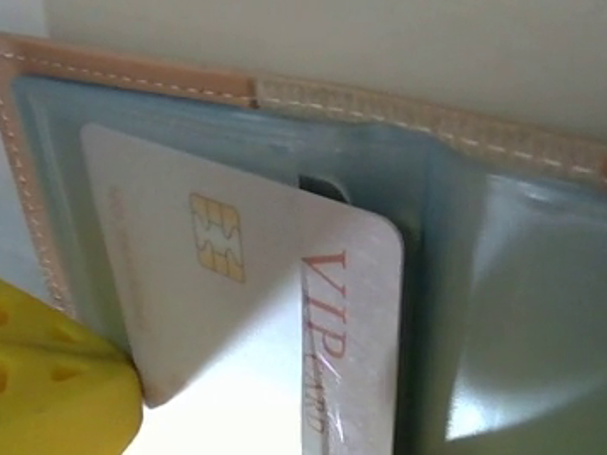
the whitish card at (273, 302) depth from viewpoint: 8.7 cm
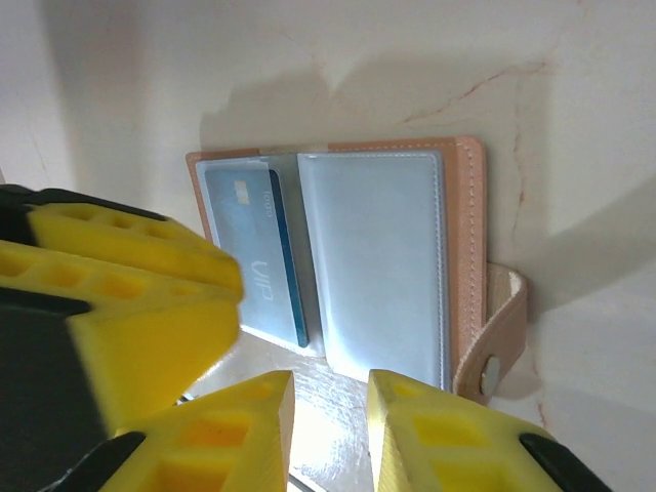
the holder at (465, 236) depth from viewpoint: 12.1 cm
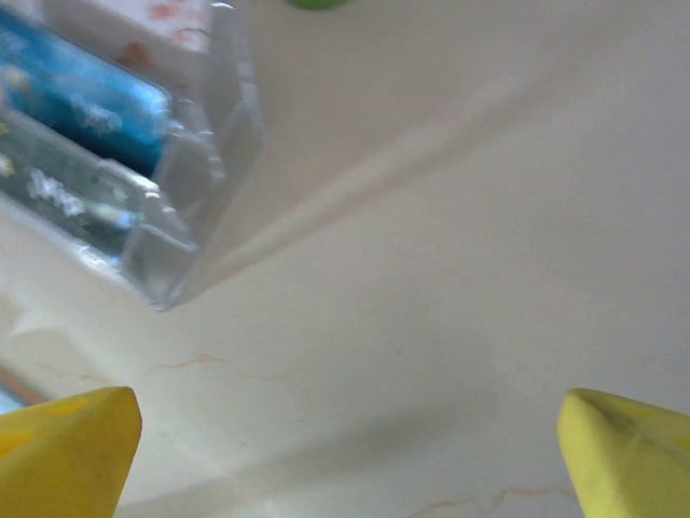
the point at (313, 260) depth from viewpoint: 18.9 cm
